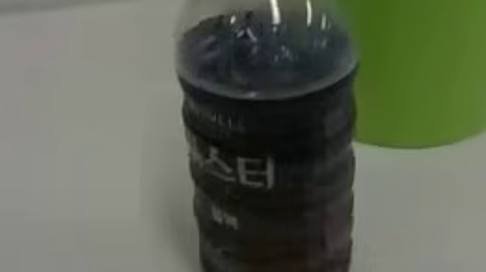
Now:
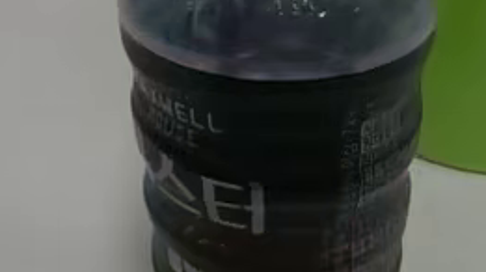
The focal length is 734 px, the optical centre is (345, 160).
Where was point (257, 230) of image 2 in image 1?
[270, 185]
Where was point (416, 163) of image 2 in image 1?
[355, 144]
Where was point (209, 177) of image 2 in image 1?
[241, 157]
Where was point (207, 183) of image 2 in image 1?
[240, 160]
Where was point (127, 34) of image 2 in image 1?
[187, 82]
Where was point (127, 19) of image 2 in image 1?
[187, 74]
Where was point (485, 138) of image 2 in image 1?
[401, 122]
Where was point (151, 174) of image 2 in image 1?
[200, 160]
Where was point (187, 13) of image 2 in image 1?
[224, 69]
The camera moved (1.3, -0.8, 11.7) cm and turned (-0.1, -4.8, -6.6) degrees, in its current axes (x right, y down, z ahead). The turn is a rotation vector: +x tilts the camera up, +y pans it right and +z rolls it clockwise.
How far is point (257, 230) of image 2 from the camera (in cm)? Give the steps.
Match in image 1: (270, 185)
Lens distortion: small
Corrected for the turn = (270, 185) rotated by (0.1, 4.8, 6.6) degrees = (329, 178)
Disparity in x = 329 - 257 = 72 px
Pixels from centre = 329 - 345 = -16 px
Depth = (focal length * move right - pixels from centre * move ahead) / disparity = (734 * 1.3 - (-16) * 11.7) / 72 = (954.2 - (-187.2)) / 72 = 1141.4 / 72 = 15.9 cm
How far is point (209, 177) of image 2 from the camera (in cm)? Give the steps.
Match in image 1: (241, 157)
Lens distortion: small
Corrected for the turn = (241, 157) rotated by (0.1, 4.8, 6.6) degrees = (304, 147)
Disparity in x = 304 - 209 = 95 px
Pixels from centre = 304 - 345 = -41 px
Depth = (focal length * move right - pixels from centre * move ahead) / disparity = (734 * 1.3 - (-41) * 11.7) / 95 = (954.2 - (-479.7)) / 95 = 1433.9 / 95 = 15.1 cm
